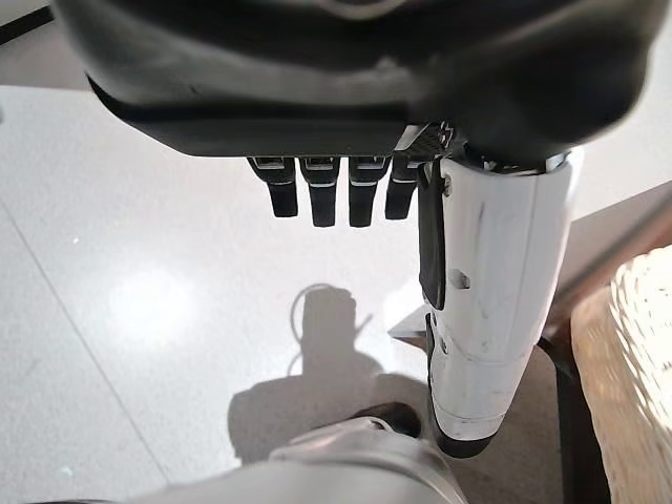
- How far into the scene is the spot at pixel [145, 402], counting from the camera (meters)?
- Close to 0.530 m.
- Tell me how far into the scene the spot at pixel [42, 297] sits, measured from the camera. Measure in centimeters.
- 57.5 cm from the camera.
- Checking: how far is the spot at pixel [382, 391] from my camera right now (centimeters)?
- It's about 56.3 cm away.
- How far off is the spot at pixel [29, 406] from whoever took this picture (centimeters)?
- Maybe 51.9 cm.
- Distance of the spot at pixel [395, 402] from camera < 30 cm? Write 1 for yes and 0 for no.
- 0
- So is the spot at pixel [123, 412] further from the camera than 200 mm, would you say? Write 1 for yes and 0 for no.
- 1
